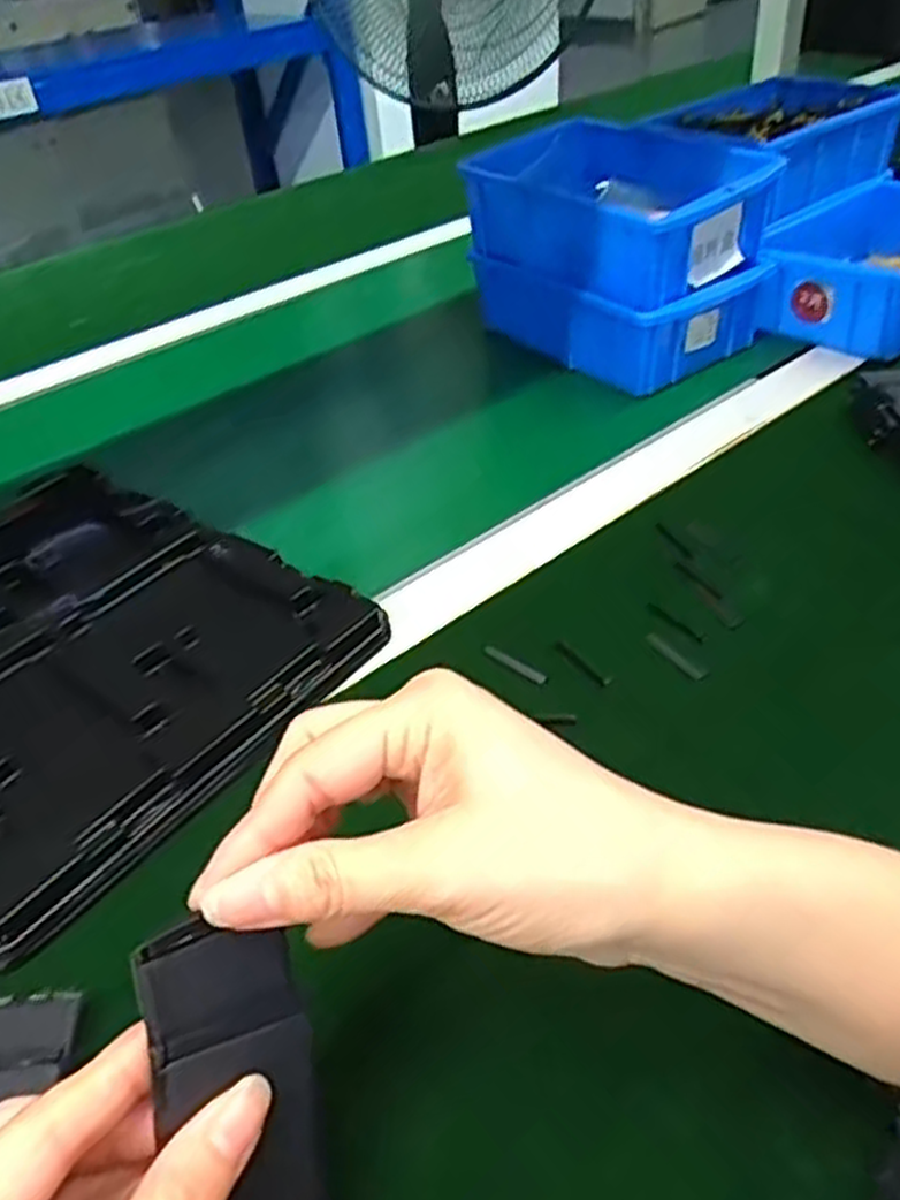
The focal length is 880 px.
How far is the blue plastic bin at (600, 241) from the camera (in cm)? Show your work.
Opposite edges: (459, 170), (766, 223)
Real span ≈ 22.8 cm
Apparent span = sqrt((766 - 459)^2 + (223 - 170)^2) = 312 px
Distance from the camera = focal length * real span / apparent span = 880 * 22.8 / 312 = 64.3 cm
